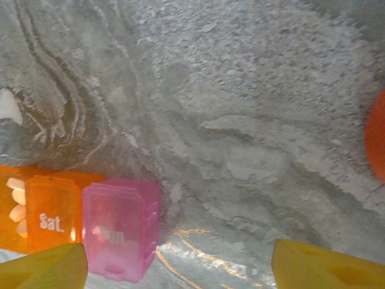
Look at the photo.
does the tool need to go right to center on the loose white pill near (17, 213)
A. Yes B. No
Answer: B. No
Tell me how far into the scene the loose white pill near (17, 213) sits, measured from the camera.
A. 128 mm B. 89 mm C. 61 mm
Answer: A. 128 mm
